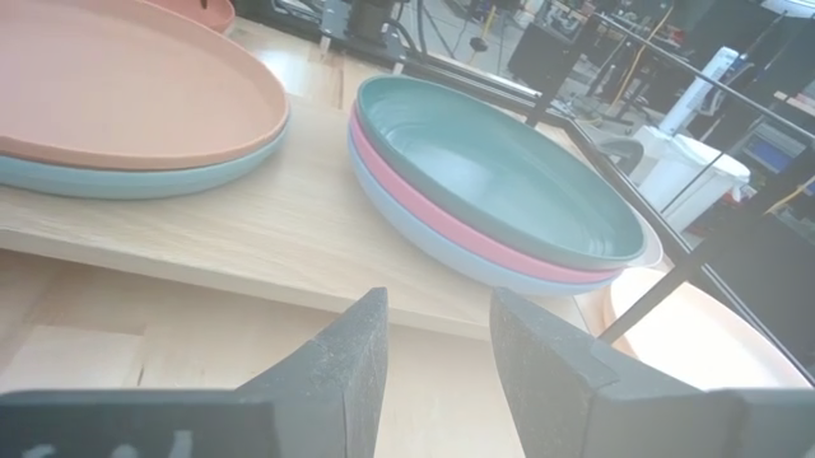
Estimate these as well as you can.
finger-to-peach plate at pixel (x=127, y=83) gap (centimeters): 25.7
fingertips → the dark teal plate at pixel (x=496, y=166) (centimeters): 22.9
